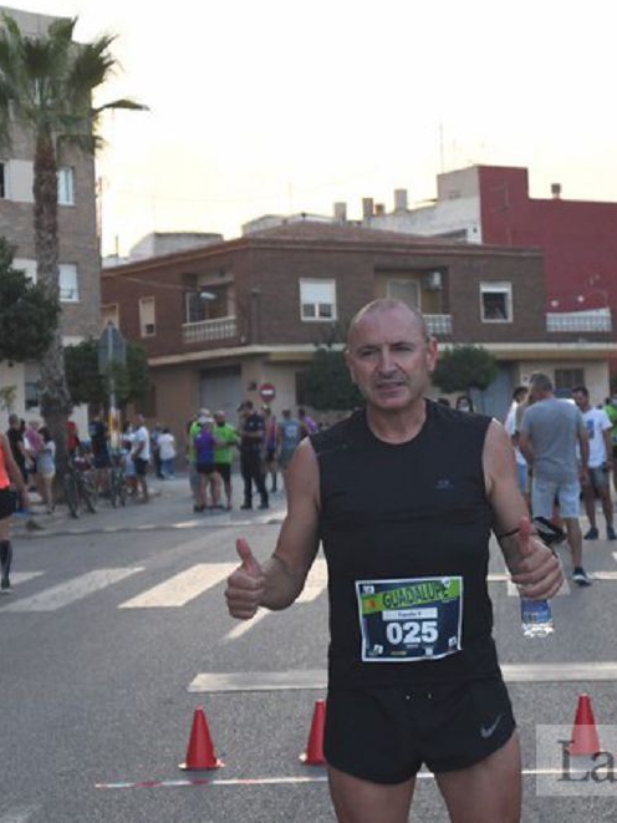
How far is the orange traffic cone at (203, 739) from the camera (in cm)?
793.0
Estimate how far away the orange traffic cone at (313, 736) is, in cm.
797.3
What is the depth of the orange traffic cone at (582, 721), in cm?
799.2
